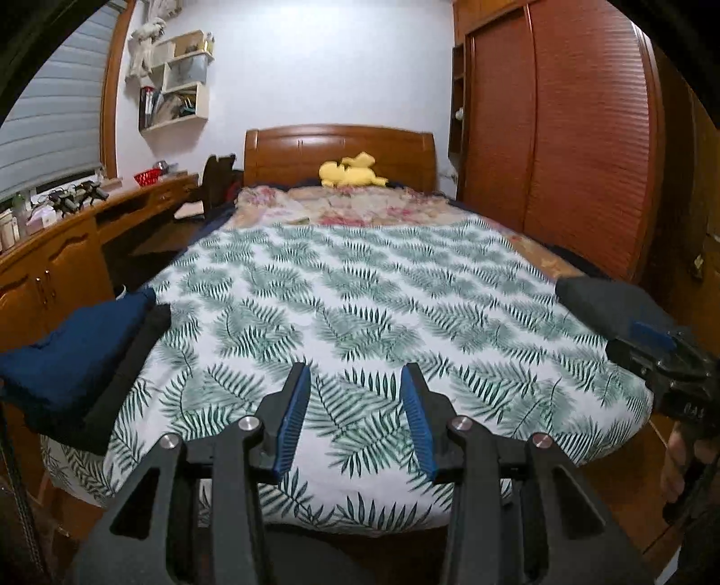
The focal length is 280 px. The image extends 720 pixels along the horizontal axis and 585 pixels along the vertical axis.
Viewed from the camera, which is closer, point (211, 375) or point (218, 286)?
point (211, 375)

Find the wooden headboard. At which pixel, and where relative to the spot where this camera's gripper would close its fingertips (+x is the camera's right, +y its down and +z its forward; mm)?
[338,149], offset (-140, -1145, 1690)

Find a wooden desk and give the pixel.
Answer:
[68,252]

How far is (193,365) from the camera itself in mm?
382

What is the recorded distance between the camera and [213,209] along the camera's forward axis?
1.289 metres

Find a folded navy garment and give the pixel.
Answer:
[72, 351]

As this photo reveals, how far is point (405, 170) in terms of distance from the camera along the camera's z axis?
1940 mm

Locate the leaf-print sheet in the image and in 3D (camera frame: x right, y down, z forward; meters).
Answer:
(360, 293), at (0.008, -0.016, 0.631)

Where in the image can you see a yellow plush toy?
(351, 173)

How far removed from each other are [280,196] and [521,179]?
140.9 cm

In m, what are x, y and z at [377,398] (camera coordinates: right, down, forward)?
(0.026, 0.128, 0.347)

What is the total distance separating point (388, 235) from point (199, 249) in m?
0.714

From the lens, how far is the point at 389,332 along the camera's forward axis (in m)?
0.500

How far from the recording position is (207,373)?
368 mm

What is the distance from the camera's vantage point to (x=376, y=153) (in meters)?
1.865

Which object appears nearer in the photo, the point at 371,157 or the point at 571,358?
the point at 571,358

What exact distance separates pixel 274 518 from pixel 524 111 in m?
1.699

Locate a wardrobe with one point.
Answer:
(563,135)

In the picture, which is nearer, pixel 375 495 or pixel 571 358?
pixel 375 495

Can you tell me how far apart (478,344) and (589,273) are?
61.1 cm

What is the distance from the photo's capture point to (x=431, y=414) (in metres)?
0.086

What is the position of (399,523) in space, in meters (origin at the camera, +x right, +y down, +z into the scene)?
(0.045, 0.237, 0.220)

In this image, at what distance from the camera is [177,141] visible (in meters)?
1.621
